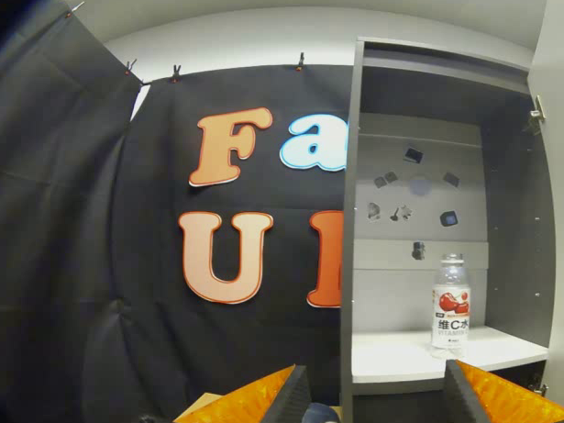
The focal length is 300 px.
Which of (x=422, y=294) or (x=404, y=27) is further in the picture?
(x=404, y=27)

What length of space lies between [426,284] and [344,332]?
0.38 metres

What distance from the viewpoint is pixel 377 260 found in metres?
0.62

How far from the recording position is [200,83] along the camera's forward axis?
1012 mm

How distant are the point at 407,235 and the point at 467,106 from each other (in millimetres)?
383

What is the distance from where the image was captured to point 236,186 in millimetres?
876

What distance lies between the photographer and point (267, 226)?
81.6cm

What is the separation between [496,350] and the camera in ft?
1.12

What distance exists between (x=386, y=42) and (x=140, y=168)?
33.53 inches

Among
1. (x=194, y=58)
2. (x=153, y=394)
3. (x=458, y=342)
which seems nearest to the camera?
(x=458, y=342)

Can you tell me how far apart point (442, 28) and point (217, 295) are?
1878 millimetres

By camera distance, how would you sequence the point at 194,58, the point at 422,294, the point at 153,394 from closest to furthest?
the point at 422,294
the point at 153,394
the point at 194,58

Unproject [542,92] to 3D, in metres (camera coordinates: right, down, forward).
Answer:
(0.450, -0.279, 0.342)

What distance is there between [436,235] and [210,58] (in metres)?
1.16

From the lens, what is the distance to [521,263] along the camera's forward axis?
420 millimetres

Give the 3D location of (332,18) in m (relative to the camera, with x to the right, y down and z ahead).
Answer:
(0.144, -1.064, 1.130)

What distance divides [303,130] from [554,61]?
719 millimetres

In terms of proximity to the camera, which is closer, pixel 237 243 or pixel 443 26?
pixel 237 243

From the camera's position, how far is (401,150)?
0.68m

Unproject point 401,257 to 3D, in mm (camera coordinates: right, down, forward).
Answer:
(264, 117, 608)

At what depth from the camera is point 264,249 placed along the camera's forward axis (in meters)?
0.80

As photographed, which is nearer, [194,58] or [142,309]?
[142,309]

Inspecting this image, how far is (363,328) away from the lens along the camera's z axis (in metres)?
0.61
